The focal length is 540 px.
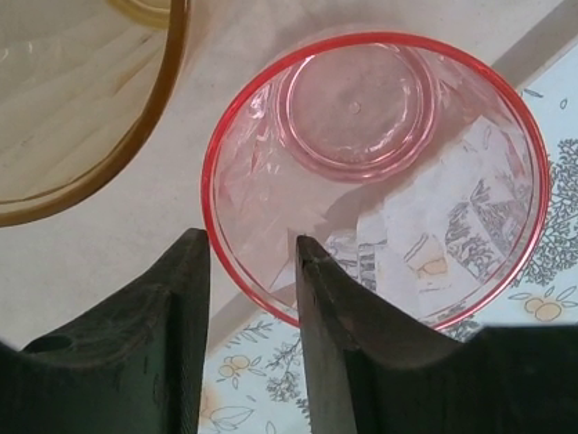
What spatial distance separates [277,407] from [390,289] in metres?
0.097

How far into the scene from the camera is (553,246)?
243 millimetres

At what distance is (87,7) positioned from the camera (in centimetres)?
20.2

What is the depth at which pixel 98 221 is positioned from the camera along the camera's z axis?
249 mm

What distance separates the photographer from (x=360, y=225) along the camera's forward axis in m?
0.241

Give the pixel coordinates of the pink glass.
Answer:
[376, 176]

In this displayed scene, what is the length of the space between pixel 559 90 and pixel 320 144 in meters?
0.093

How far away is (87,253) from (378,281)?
0.455 feet

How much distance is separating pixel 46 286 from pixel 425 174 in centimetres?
19.2

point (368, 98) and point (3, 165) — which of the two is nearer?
point (368, 98)

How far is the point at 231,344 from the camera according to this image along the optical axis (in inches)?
11.13

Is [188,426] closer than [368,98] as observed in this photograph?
Yes

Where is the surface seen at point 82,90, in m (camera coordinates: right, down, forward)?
(-0.087, -0.053, 0.218)

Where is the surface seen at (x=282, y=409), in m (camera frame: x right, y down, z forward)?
(-0.004, 0.104, 0.301)

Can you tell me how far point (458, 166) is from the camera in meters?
0.220

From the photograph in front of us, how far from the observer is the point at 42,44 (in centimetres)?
21.0

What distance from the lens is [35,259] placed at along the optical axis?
262mm

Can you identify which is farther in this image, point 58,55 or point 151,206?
point 151,206
